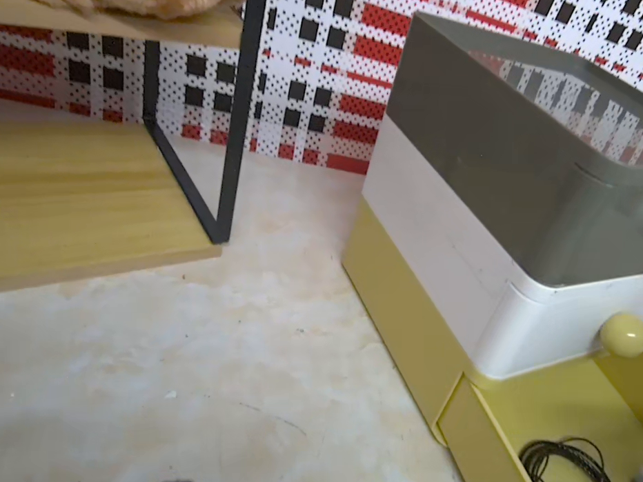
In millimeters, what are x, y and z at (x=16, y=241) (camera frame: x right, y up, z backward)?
(-205, 0, -370)

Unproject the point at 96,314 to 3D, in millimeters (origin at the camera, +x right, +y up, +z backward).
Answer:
(-146, -46, -348)

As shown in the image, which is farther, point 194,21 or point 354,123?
point 354,123

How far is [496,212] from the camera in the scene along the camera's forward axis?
246 mm

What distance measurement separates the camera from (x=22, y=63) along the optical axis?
532 mm

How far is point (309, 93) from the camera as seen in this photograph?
569mm

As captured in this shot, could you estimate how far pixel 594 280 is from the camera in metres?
0.238

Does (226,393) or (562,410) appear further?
(562,410)

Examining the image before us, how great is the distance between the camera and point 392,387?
1.134 feet

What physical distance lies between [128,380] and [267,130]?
0.353 meters

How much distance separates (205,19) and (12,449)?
9.68 inches

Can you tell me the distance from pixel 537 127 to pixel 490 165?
1.46 inches

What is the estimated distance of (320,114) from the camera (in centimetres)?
58.5

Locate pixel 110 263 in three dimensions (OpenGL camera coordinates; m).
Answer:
(-0.147, -0.015, -0.374)

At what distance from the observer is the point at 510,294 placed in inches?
9.41

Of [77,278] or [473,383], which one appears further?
[77,278]

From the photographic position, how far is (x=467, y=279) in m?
0.273

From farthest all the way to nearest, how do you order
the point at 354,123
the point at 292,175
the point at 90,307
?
the point at 354,123
the point at 292,175
the point at 90,307

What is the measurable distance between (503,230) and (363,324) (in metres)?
0.176

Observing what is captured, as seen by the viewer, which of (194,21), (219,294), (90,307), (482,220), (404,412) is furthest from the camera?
(219,294)

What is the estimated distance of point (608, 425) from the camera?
0.347 metres

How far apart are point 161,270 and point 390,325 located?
0.599 ft

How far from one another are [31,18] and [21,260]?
6.25 inches
